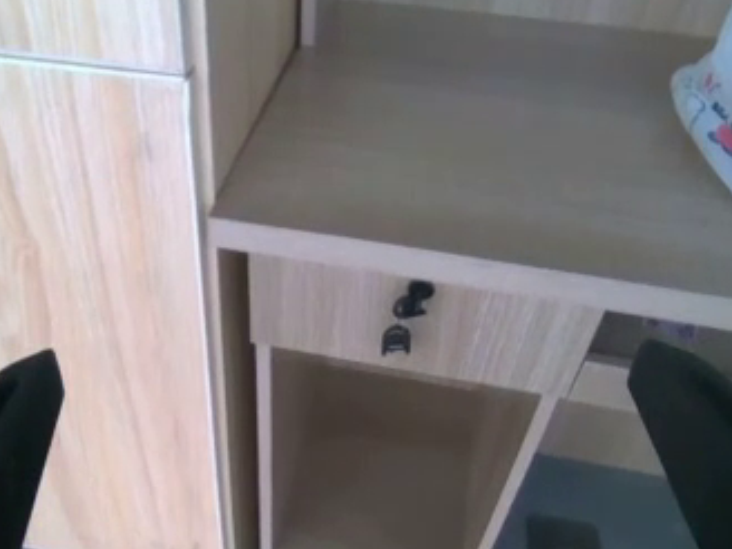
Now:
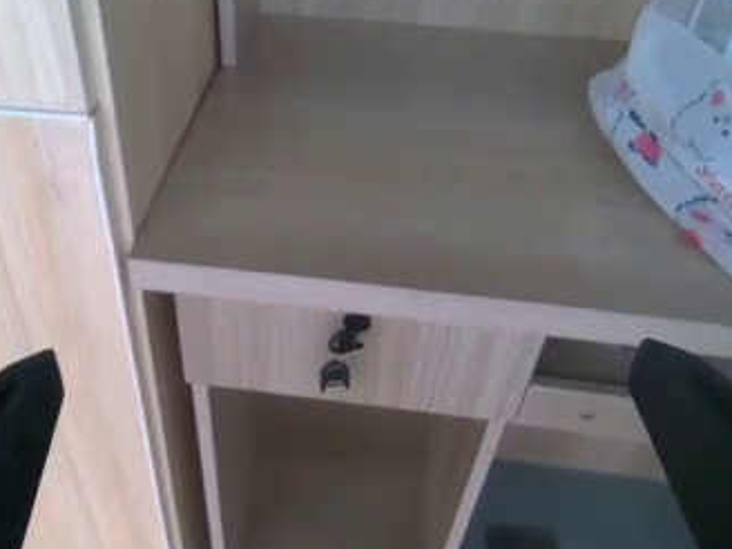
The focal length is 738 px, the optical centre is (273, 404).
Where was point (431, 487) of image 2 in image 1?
[478, 472]
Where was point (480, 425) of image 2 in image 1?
[533, 399]
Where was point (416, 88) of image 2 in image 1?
[492, 72]
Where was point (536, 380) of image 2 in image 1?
[592, 356]
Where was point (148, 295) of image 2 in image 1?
[223, 253]
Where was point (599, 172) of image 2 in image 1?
[671, 161]
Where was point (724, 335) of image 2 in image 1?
out of view
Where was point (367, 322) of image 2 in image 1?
[430, 289]
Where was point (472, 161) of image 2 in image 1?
[544, 145]
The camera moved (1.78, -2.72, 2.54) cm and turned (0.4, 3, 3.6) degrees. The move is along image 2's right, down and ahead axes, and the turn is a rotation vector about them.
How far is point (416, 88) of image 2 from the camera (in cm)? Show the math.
Same point in image 1: (492, 72)
Lens distortion: small
Without the rotation = (492, 72) rotated by (-0.4, -3, -3.6) degrees = (429, 71)
Disparity in y = 71 - 88 = -17 px
Pixels from centre = 71 - 404 = -333 px
Depth = (focal length * move down - pixels from centre * move ahead) / disparity = (738 * (-2.72) - (-333) * 2.54) / (-17) = (-2007.36 - (-845.82)) / (-17) = -1161.54 / (-17) = 68.3 cm
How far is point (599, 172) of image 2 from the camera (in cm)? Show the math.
Same point in image 1: (671, 161)
Lens distortion: small
Without the rotation = (671, 161) rotated by (-0.4, -3, -3.6) degrees = (606, 150)
Disparity in y = 150 - 172 = -22 px
Pixels from centre = 150 - 404 = -254 px
Depth = (focal length * move down - pixels from centre * move ahead) / disparity = (738 * (-2.72) - (-254) * 2.54) / (-22) = (-2007.36 - (-645.16)) / (-22) = -1362.2 / (-22) = 61.9 cm
